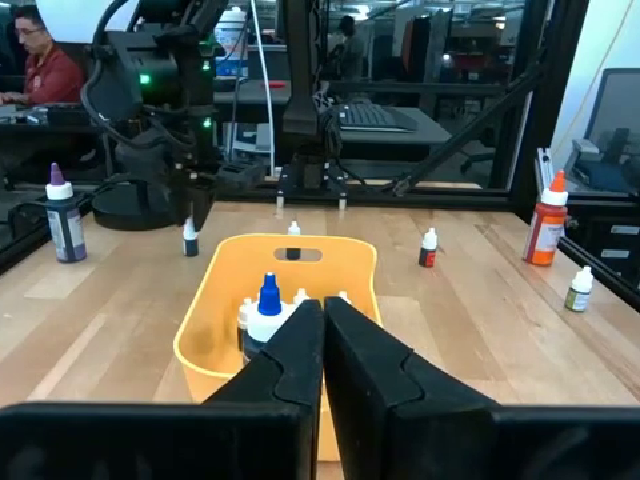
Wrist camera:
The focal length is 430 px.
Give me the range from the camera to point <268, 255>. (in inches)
16 in
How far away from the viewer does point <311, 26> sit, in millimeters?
622 mm
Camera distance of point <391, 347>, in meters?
0.08 m
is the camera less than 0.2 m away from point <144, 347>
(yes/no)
no
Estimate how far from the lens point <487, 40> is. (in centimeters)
344 cm
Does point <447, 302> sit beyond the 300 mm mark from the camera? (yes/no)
yes
